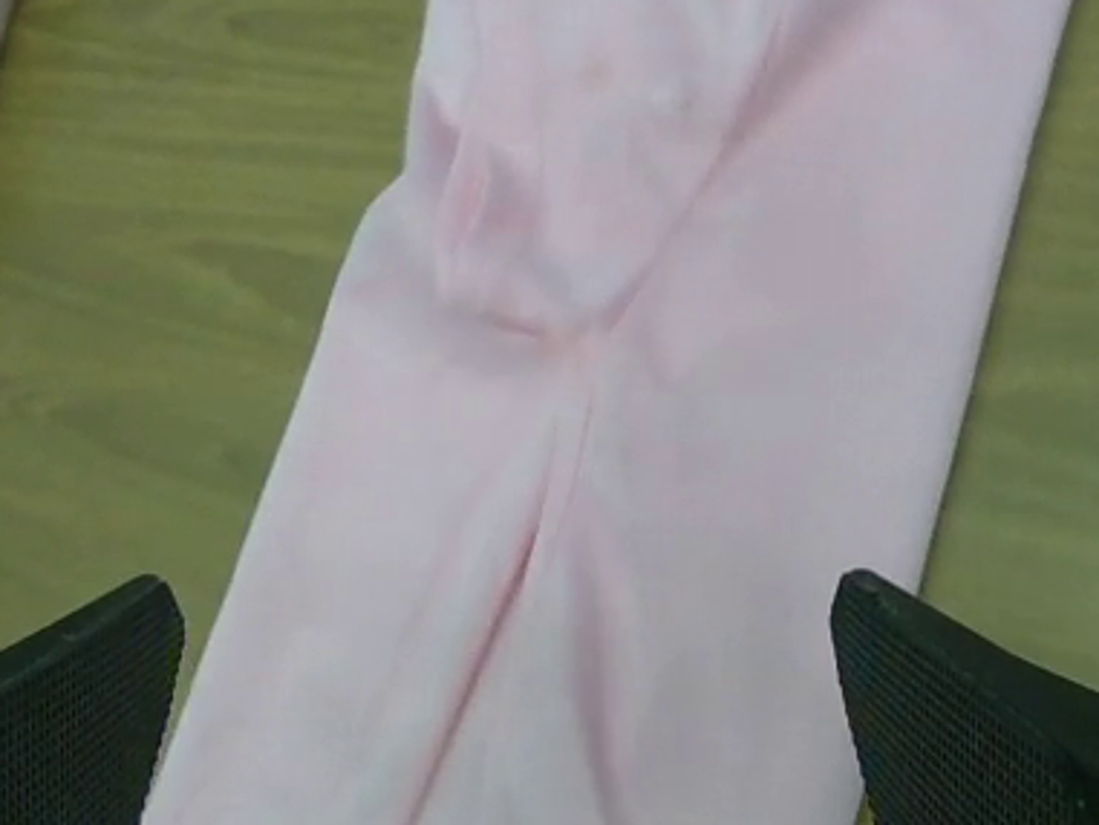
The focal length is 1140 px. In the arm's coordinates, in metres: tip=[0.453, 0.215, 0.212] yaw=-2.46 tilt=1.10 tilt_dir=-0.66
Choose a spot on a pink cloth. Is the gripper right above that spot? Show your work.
Pink cloth: pixel (500, 817)
Going straight down, the gripper lands at: (807, 622)
Gap right in the picture ≈ -0.100 m
Gap up in the picture ≈ -0.058 m
Picture right, in the arm's axes = (cos(yaw), sin(yaw)) = (cos(-2.46), sin(-2.46)) = (-0.777, -0.630)
Picture up, in the arm's axes = (-sin(yaw), cos(yaw)) = (0.630, -0.777)
Move = gap right * picture right + gap up * picture up = -0.100 * (-0.777, -0.630) + (-0.058) * (0.630, -0.777) = (0.041, 0.108) m
New position = tip + move = (0.453, 0.215) + (0.041, 0.108) = (0.494, 0.323) m
Distance to move = sqrt(0.041^2 + 0.108^2) = 0.116 m
Lined up (within 0.02 m)? 0.116 >= 0.02, so no
